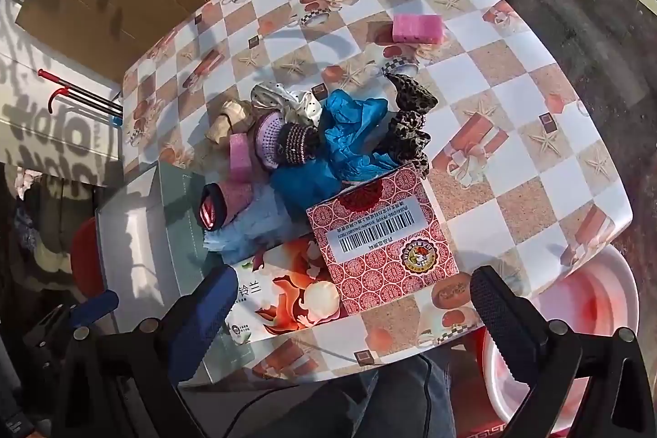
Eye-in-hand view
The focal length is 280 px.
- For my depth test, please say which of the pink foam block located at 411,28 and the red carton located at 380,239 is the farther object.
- the pink foam block
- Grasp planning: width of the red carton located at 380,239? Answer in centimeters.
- roughly 7.5 cm
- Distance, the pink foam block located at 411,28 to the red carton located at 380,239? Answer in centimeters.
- roughly 30.6 cm
